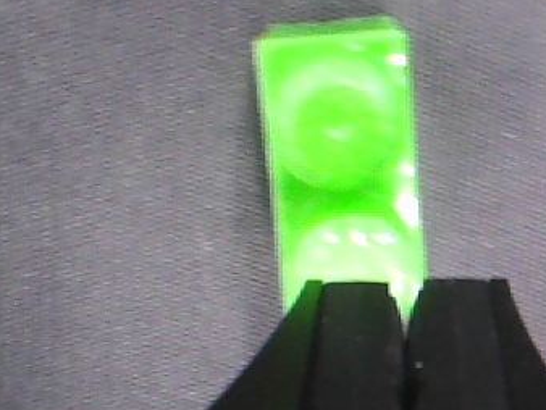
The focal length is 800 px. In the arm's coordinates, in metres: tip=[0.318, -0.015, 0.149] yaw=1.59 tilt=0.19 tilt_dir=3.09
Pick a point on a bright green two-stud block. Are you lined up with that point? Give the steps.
Bright green two-stud block: pixel (338, 144)
Where the gripper would land: (377, 163)
Gap right in the image ~ -0.009 m
Gap up in the image ~ 0.014 m
Image right, in the arm's axes = (cos(yaw), sin(yaw)) = (cos(1.59), sin(1.59)) = (-0.019, 1.000)
Image up, in the arm's axes = (-sin(yaw), cos(yaw)) = (-1.000, -0.019)
Move = gap right * image right + gap up * image up = -0.009 * (-0.019, 1.000) + 0.014 * (-1.000, -0.019) = (-0.014, -0.009) m
Target = tip + move = (0.318, -0.015) + (-0.014, -0.009) = (0.304, -0.024) m
Length of the move = sqrt((-0.014)**2 + (-0.009)**2) = 0.017 m
Lined up (within 0.02 m)? 0.017 < 0.02, so yes
